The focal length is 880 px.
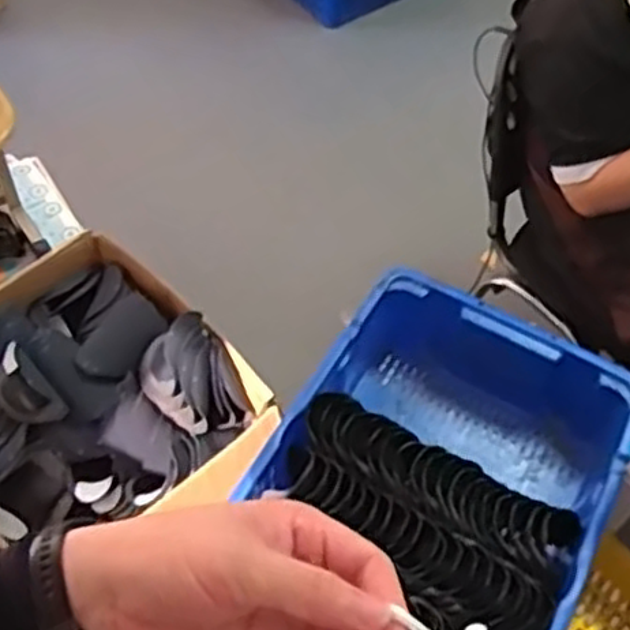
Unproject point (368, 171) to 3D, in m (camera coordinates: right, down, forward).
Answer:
(0.143, -0.382, 2.288)

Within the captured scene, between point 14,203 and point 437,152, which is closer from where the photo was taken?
point 14,203

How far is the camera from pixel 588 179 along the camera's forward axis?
1.28m

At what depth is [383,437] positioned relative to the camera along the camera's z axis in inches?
48.82

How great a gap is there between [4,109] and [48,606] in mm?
1226

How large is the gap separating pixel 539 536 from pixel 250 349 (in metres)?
1.23

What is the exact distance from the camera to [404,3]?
8.670 feet

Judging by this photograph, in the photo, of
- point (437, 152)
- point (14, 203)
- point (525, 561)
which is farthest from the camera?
point (437, 152)

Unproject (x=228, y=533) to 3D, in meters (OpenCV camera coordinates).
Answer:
(-0.038, 0.095, 0.394)

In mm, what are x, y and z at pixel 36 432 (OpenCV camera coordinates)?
(-451, 188, 1450)

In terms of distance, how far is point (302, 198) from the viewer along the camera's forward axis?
2.34 metres

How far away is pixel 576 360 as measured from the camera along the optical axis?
131.5 cm

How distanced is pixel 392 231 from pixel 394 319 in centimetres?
92.1

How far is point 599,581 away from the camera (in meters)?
1.43

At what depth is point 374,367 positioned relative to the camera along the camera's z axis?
56.00 inches

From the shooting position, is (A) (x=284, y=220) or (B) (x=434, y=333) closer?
(B) (x=434, y=333)

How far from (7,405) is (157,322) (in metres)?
0.27

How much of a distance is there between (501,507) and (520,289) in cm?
51.1

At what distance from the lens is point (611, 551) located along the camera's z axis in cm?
142.2

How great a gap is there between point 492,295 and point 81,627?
1297 mm

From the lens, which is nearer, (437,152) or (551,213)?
(551,213)

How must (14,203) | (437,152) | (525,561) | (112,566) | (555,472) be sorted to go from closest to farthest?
1. (112,566)
2. (525,561)
3. (555,472)
4. (14,203)
5. (437,152)

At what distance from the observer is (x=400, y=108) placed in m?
2.27
